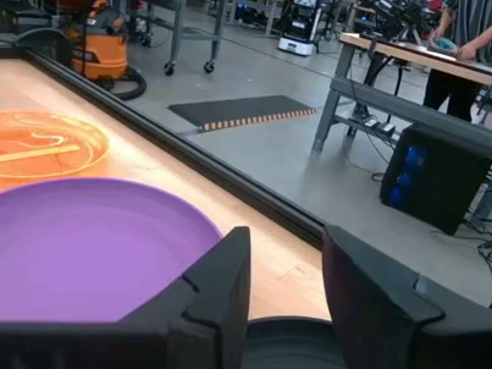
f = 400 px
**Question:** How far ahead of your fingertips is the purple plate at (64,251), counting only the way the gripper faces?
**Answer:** 15.8 centimetres.

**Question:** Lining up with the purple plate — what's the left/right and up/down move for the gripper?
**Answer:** 14.7 centimetres to the left and 10.1 centimetres down.

